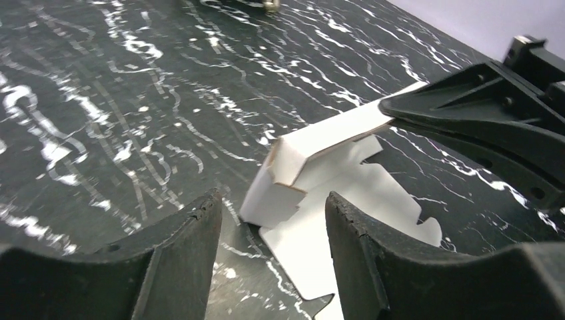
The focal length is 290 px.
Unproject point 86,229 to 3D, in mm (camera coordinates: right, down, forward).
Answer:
(-130, 45, 195)

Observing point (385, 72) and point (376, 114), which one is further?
point (385, 72)

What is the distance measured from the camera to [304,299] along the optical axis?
20.4 centimetres

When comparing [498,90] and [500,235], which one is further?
[500,235]

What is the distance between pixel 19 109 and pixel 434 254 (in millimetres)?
311

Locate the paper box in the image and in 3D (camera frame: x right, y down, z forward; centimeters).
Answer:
[320,180], at (4.0, 1.7, 27.2)

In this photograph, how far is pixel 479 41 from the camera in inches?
23.50

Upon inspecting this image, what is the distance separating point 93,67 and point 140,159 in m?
0.126

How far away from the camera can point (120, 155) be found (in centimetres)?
23.5

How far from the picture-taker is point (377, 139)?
33.3 centimetres

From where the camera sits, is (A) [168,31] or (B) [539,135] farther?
(A) [168,31]

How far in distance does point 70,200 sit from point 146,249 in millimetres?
172

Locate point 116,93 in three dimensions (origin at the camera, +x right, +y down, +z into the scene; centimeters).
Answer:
(-15.4, -6.7, 27.4)

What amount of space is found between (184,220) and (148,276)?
37 mm

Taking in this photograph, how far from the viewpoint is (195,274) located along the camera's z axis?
102 mm

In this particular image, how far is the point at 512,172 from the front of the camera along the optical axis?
18.1 centimetres

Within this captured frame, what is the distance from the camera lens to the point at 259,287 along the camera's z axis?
0.201 meters

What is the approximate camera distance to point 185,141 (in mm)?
261
